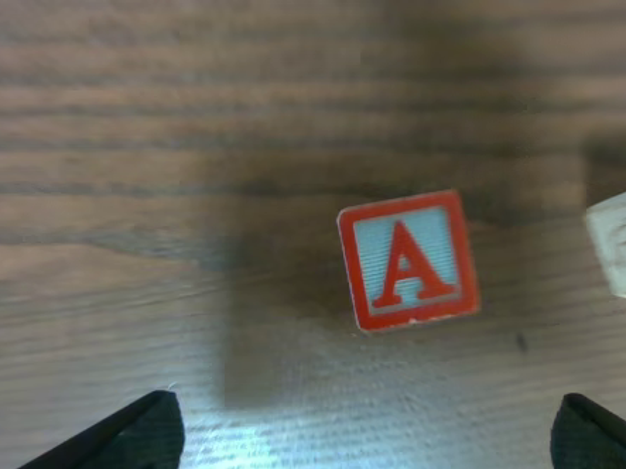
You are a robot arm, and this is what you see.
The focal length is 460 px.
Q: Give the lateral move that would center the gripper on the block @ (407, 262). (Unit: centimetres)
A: Around 1.1cm to the right.
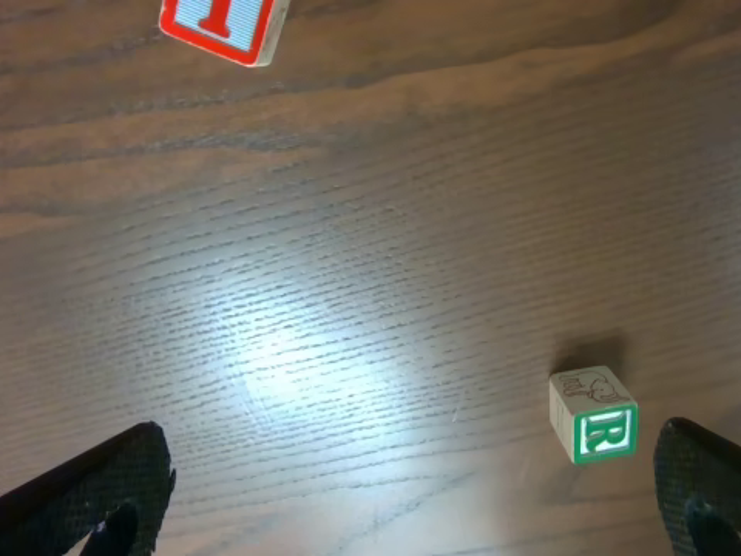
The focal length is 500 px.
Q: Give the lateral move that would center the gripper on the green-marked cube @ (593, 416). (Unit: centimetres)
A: Around 8.3cm to the right.
